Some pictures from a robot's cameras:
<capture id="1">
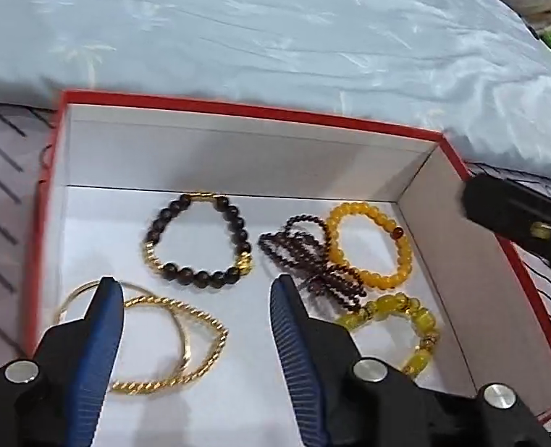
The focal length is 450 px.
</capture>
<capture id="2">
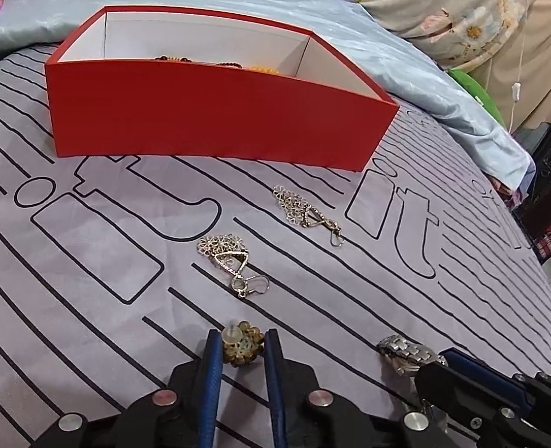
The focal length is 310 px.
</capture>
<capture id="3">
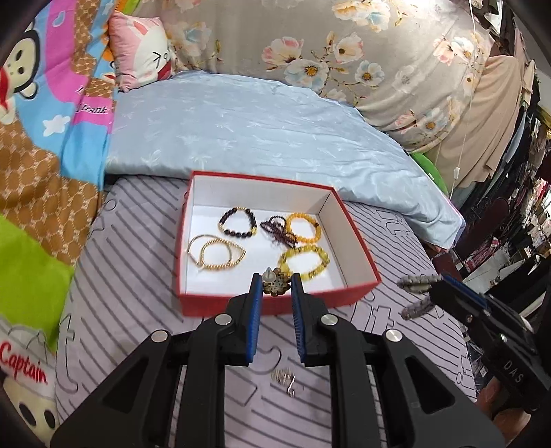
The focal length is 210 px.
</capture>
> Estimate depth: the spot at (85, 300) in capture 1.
18.9 cm.
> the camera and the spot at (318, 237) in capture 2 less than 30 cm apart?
Yes.
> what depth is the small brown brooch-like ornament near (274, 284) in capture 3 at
12.8 cm.
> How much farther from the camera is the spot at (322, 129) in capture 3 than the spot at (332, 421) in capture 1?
59.1 cm.
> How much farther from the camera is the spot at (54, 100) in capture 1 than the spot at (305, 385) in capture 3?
4.7 cm.
